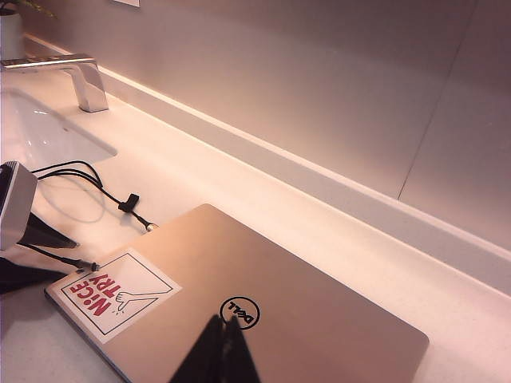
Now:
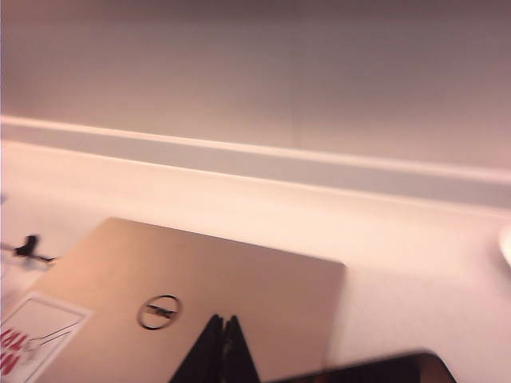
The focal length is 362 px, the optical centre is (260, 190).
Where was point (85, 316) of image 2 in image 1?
[173, 289]
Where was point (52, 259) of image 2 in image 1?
[150, 224]
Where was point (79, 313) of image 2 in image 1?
[168, 284]
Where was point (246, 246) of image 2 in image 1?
[330, 280]
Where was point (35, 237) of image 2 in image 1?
[138, 198]
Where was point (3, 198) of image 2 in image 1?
[114, 152]
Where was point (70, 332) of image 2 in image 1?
[158, 299]
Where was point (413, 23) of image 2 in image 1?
out of view
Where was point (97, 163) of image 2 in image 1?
[201, 148]
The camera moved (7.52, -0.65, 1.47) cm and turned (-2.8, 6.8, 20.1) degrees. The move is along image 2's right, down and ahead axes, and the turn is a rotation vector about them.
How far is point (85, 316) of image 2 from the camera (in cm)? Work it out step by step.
In image 1: (173, 289)
Lens distortion: small
Without the rotation = (173, 289) rotated by (2.8, -6.8, -20.1) degrees = (166, 305)
Parallax in x = 166 − 85 = 81 px
Pixels from centre = 166 − 260 = -94 px
Depth = (focal length × move right − pixels from centre × move ahead) ÷ parallax = (362 × 7.52 − (-94) × 1.47) ÷ 81 = (2722.24 − (-138.18)) ÷ 81 = 2860.42 ÷ 81 = 35.3 cm
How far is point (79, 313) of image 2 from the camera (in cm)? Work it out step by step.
In image 1: (168, 284)
Lens distortion: small
Without the rotation = (168, 284) rotated by (2.8, -6.8, -20.1) degrees = (159, 302)
Parallax in x = 159 − 79 = 80 px
Pixels from centre = 159 − 260 = -101 px
Depth = (focal length × move right − pixels from centre × move ahead) ÷ parallax = (362 × 7.52 − (-101) × 1.47) ÷ 80 = (2722.24 − (-148.47)) ÷ 80 = 2870.71 ÷ 80 = 35.9 cm
